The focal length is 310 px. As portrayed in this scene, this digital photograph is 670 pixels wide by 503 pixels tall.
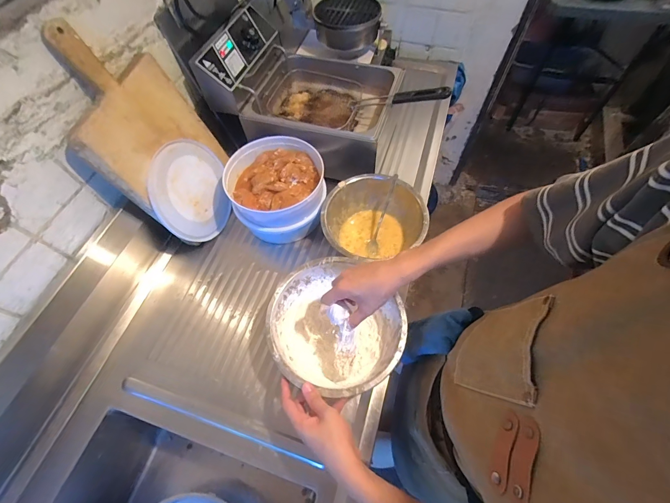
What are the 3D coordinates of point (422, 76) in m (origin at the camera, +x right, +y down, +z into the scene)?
(0.292, -0.586, 1.030)

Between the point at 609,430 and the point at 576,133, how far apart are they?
240.7cm

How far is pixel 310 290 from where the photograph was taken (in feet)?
2.022

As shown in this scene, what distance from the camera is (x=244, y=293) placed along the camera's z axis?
0.668 metres

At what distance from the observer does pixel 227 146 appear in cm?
82.5

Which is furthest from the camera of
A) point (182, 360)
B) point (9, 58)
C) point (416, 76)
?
point (416, 76)

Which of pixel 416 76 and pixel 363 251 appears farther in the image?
pixel 416 76

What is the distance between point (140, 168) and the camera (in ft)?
1.818

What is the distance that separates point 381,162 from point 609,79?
1.786m

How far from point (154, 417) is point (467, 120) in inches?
57.36

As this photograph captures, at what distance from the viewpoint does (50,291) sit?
541mm

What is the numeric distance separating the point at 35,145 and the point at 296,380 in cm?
52.6

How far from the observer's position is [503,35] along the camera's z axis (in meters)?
1.046

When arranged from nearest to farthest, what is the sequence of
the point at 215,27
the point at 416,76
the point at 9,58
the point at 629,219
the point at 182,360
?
the point at 629,219 < the point at 9,58 < the point at 182,360 < the point at 215,27 < the point at 416,76

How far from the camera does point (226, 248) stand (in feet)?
2.332

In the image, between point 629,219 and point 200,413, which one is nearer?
point 629,219

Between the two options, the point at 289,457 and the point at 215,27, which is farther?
the point at 215,27

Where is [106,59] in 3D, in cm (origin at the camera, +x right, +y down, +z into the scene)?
(-39.1, -32.9, 52.7)

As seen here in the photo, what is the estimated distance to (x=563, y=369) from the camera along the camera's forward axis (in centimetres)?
25.2

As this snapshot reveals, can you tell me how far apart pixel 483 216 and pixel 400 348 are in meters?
0.240

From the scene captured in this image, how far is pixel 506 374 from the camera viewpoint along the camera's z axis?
1.014 feet

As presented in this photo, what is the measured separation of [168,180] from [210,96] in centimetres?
24.3

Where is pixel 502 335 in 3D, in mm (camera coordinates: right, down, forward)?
(180, 90, 332)
